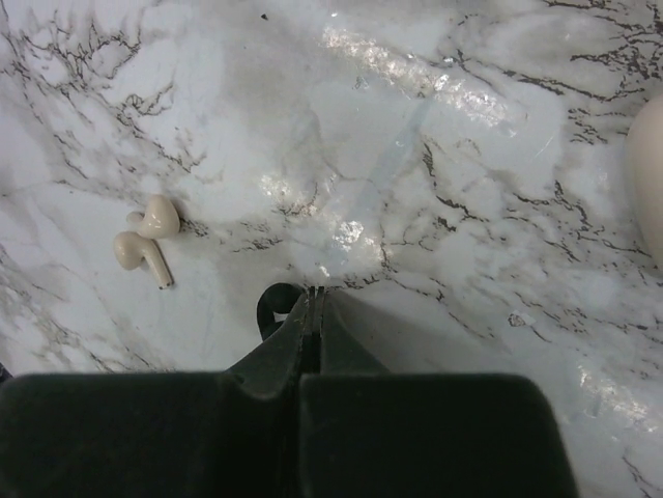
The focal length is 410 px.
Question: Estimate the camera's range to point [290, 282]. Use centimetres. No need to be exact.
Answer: 16 centimetres

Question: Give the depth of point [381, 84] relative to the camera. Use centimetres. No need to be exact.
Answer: 13 centimetres

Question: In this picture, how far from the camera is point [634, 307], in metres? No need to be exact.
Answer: 0.11 metres

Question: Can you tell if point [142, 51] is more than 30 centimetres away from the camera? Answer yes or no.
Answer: no

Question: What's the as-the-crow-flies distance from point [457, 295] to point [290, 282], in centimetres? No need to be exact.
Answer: 6 centimetres

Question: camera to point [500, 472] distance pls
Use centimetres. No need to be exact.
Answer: 3 centimetres

